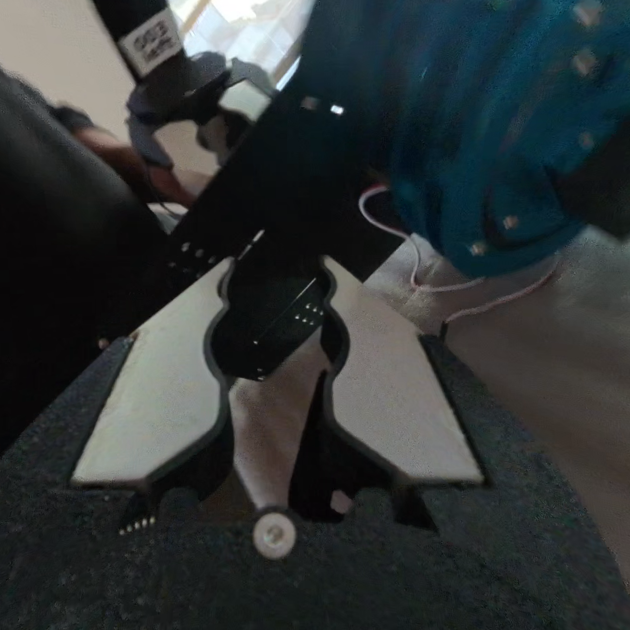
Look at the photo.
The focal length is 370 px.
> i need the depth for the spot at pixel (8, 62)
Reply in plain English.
The camera is separated from the spot at pixel (8, 62) by 112.7 centimeters.
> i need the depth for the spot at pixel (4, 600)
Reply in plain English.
The camera is separated from the spot at pixel (4, 600) by 4.7 centimeters.
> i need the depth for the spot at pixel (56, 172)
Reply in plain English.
The camera is separated from the spot at pixel (56, 172) by 22.4 centimeters.
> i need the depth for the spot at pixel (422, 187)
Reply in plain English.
The camera is separated from the spot at pixel (422, 187) by 13.0 centimeters.
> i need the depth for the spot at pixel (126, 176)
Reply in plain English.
The camera is separated from the spot at pixel (126, 176) by 32.6 centimeters.
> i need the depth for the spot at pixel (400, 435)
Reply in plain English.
The camera is separated from the spot at pixel (400, 435) by 7.2 centimeters.
